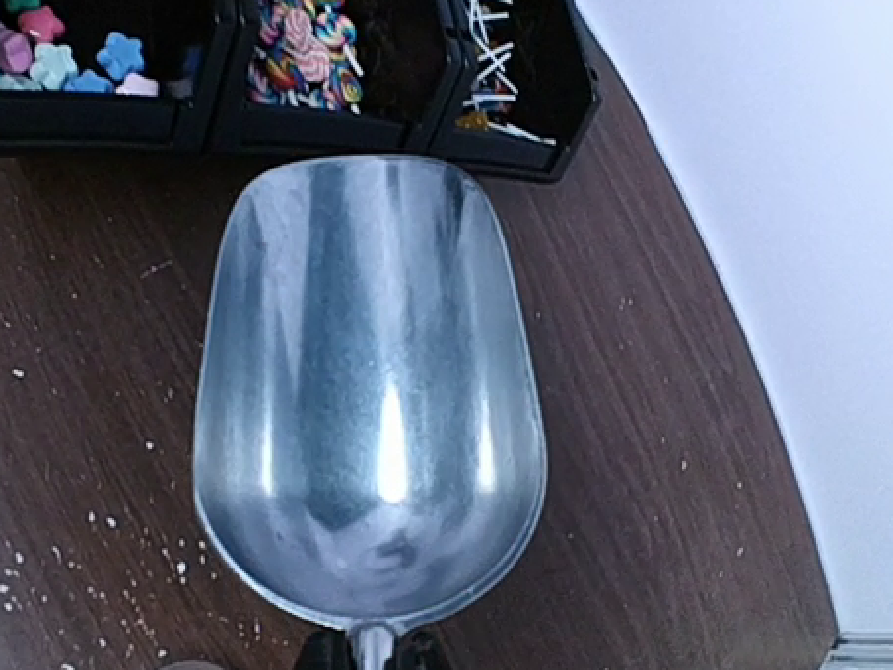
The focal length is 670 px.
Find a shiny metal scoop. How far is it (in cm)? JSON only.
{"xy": [373, 438], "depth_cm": 10.8}
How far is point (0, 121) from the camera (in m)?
0.229
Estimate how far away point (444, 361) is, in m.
0.113
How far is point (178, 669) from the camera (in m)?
0.281
